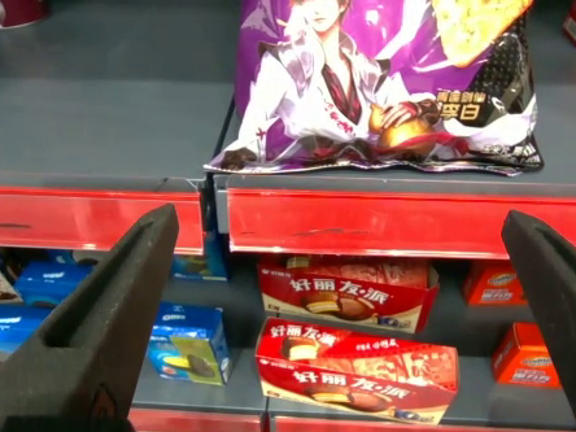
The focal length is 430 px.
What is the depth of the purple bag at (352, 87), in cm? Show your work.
Real size ~ 15.5 cm
Endpoints: (236, 87), (532, 87)
Apparent size = 532 - 236 = 296 px
Depth = focal length * real size / apparent size = 430 * 15.5 / 296 = 22.5 cm
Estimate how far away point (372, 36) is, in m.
0.201
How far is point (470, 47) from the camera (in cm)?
20.4
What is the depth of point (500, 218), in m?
0.248
